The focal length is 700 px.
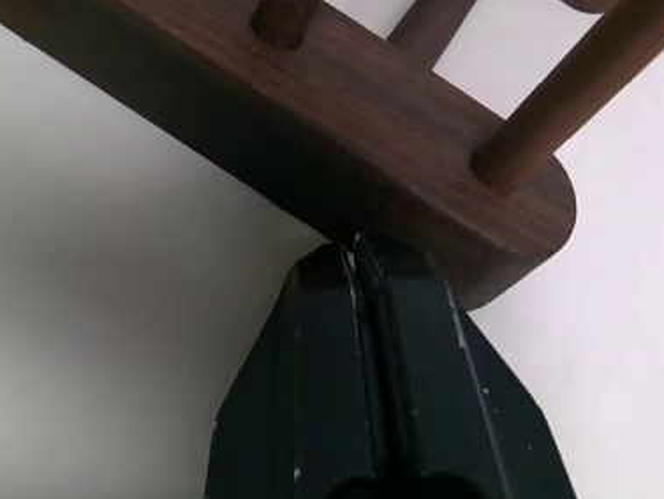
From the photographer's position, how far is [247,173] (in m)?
0.10

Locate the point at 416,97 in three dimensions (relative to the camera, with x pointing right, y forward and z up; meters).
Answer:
(0.012, 0.096, 0.021)

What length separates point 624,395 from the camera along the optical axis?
112 mm

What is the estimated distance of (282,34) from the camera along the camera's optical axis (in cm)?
9.1

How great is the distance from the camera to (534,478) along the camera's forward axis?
61 mm

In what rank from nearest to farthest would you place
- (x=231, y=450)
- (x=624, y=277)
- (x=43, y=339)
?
(x=231, y=450) → (x=43, y=339) → (x=624, y=277)

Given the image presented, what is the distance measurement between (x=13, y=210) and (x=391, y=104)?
0.05 m

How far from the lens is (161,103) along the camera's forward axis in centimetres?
9.9

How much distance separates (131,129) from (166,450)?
47mm

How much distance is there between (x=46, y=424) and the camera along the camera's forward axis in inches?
3.20

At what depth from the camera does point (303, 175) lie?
3.79 inches

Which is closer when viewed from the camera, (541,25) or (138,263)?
(138,263)

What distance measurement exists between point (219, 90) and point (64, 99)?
26mm

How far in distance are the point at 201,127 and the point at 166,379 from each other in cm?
3.6

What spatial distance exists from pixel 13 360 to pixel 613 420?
0.09 metres

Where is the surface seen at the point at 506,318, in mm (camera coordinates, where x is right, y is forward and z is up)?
(26, 108, -10)

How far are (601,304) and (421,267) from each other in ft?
0.17

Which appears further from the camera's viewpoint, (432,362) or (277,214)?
(277,214)

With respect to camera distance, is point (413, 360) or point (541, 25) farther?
point (541, 25)

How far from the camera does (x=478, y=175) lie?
9.3cm

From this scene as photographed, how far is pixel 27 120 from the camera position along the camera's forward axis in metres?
0.10

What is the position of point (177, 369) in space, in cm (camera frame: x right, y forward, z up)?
(-2.0, 8.9, -1.5)

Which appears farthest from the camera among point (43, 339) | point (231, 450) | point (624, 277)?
point (624, 277)
